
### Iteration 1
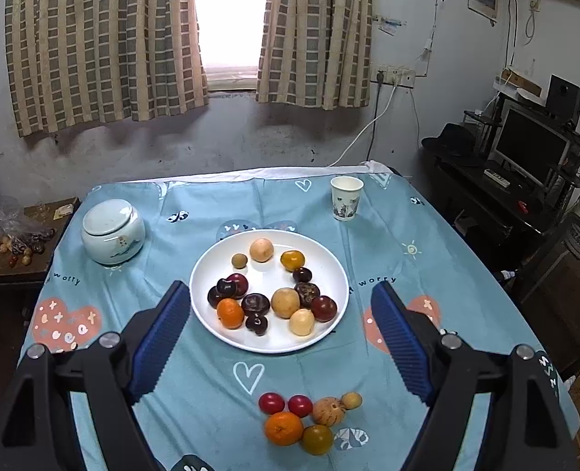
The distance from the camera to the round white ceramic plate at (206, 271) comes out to 0.468 metres.

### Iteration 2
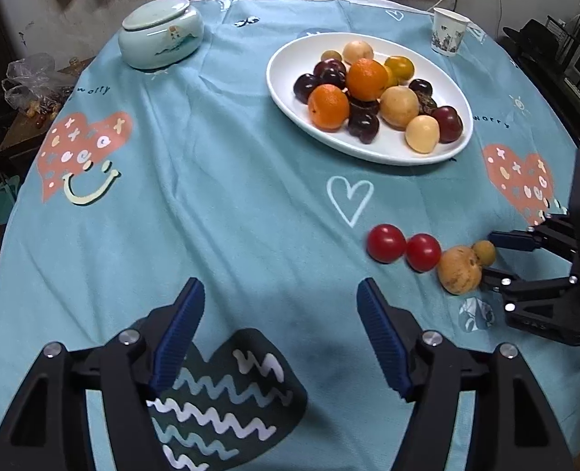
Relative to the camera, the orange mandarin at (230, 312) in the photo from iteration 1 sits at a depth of 0.385 metres.
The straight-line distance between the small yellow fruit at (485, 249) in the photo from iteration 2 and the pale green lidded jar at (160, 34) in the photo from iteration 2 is 0.458 metres.
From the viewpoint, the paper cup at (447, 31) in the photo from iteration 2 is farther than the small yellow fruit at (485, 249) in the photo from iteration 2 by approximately 0.128 metres.
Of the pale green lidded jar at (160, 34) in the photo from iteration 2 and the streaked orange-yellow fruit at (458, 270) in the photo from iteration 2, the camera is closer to the streaked orange-yellow fruit.
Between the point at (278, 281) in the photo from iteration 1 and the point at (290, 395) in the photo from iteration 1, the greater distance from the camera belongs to the point at (278, 281) in the photo from iteration 1.
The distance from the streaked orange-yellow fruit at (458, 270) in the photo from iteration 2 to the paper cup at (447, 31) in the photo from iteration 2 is 0.434 metres.
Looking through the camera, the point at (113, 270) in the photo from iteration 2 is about 0.208 metres away.
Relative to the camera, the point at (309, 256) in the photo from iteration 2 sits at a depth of 0.226 metres.
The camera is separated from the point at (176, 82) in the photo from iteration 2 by 0.310 metres.
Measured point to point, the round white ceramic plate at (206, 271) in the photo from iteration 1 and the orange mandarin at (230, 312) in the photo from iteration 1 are 0.113 metres apart.
